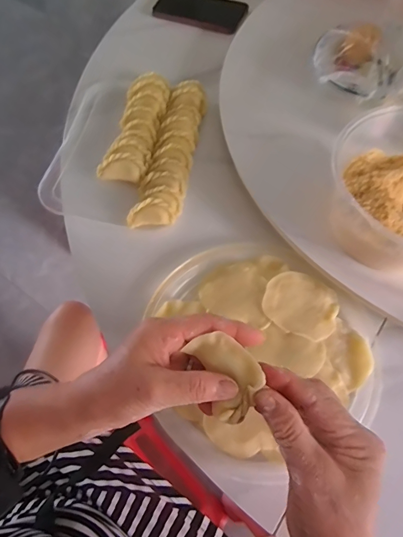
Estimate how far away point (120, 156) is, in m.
0.49
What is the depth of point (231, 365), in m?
0.27
